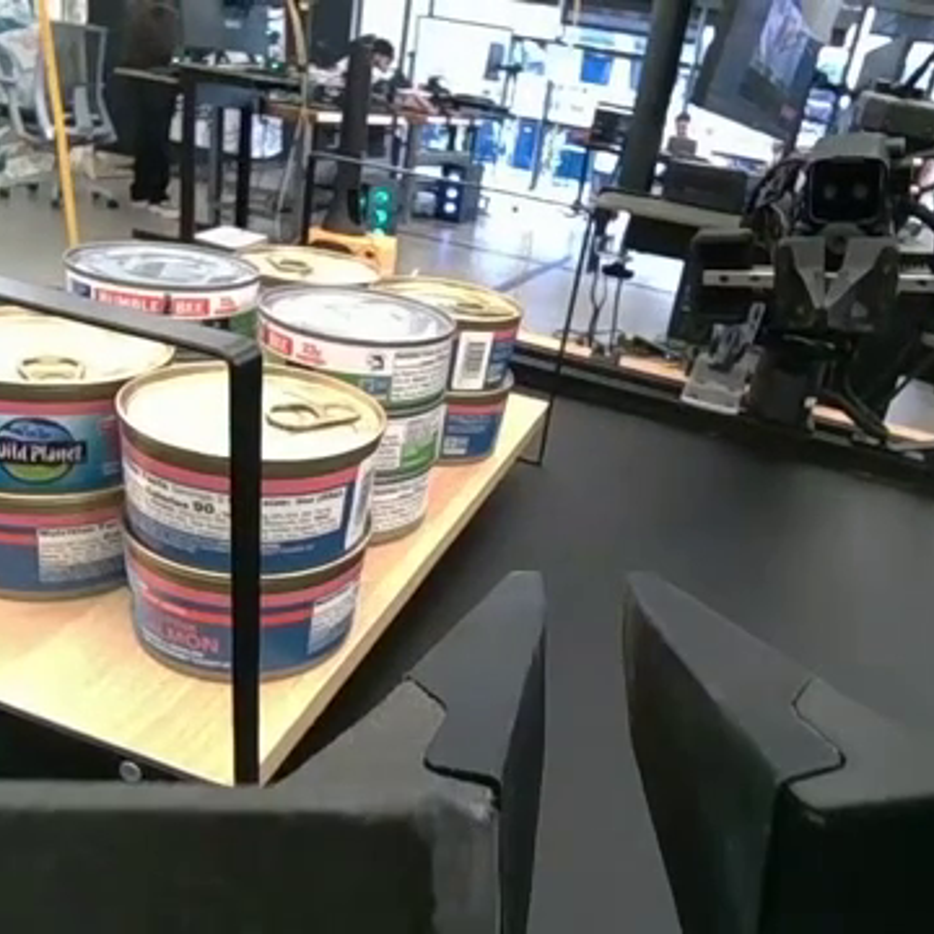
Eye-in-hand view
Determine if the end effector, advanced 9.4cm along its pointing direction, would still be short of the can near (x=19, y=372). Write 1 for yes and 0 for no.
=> 1
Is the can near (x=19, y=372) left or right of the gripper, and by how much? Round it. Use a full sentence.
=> The off-center distance of the can near (x=19, y=372) from the gripper centerline is 17cm left.
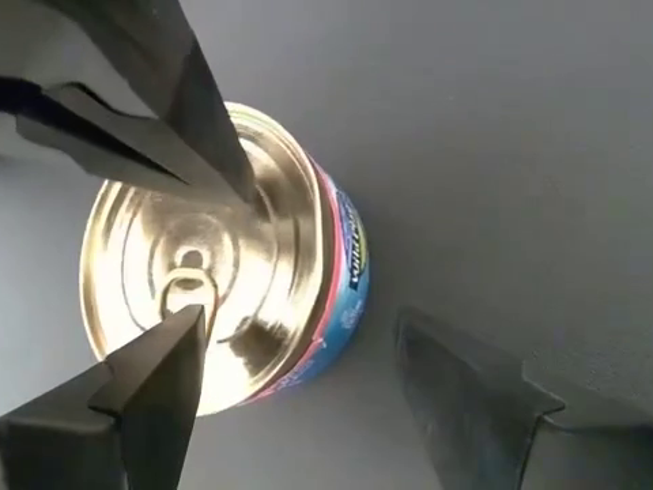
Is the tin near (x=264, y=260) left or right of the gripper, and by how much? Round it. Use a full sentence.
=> The off-center distance of the tin near (x=264, y=260) from the gripper centerline is 1cm left.
